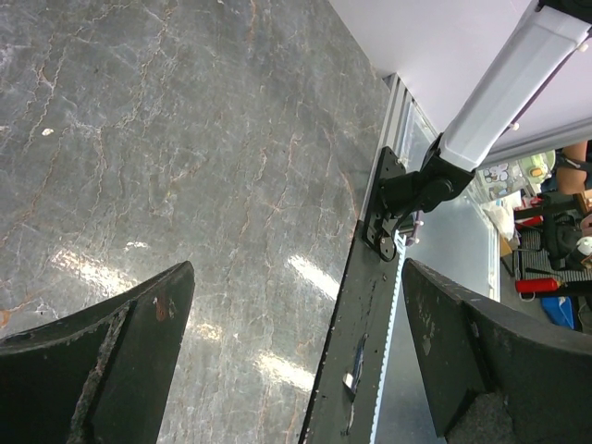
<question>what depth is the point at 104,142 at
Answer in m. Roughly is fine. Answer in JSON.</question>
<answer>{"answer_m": 0.30}</answer>
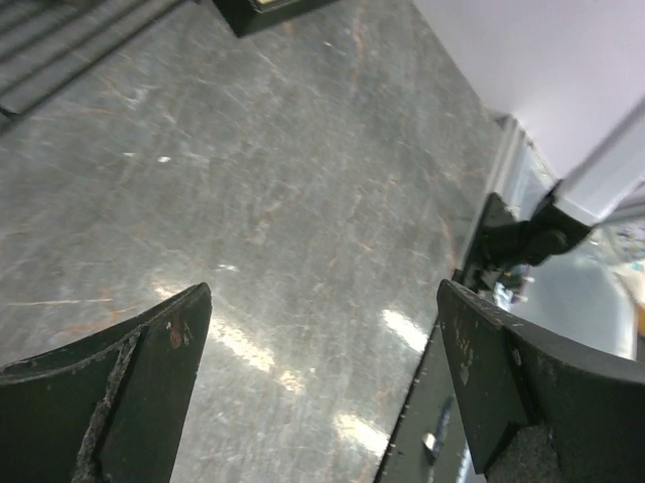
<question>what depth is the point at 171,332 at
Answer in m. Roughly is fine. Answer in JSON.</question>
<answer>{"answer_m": 0.11}</answer>
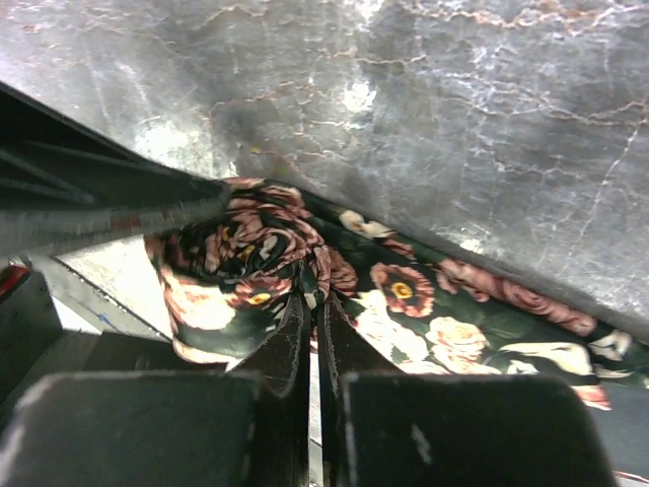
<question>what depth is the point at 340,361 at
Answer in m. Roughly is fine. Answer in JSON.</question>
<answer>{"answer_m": 0.08}</answer>
